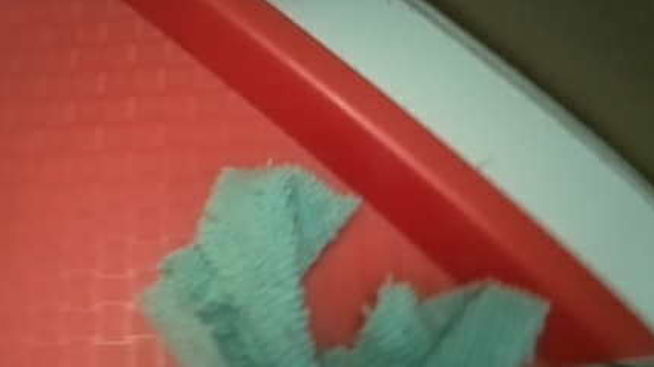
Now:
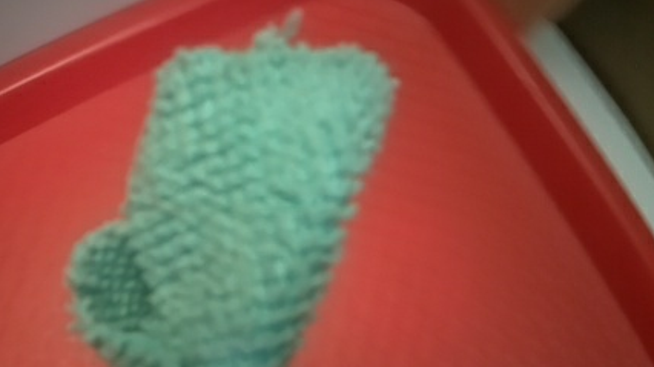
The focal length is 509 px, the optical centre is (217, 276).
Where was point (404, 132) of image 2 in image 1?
[106, 141]
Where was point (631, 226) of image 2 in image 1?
[453, 179]
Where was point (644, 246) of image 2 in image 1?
[482, 203]
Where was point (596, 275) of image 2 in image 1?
[435, 259]
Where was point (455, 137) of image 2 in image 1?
[180, 124]
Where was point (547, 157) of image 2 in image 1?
[308, 111]
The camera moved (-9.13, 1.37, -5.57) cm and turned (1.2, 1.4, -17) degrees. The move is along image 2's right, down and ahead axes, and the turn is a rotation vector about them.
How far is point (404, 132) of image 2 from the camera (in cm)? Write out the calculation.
Same point in image 1: (106, 141)
Lens distortion: small
Without the rotation = (106, 141) rotated by (-1.2, -1.4, 17) degrees = (137, 123)
Disparity in x = 137 - 404 = -267 px
Pixels from centre = 137 - 217 = -80 px
Depth = (focal length * move right - pixels from centre * move ahead) / disparity = (509 * (-9.13) - (-80) * (-5.57)) / (-267) = (-4647.17 - 445.6) / (-267) = -5092.77 / (-267) = 19.1 cm
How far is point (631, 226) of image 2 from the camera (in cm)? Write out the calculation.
Same point in image 1: (453, 179)
Lens distortion: too large to triangulate
Depth ~ 16.5 cm
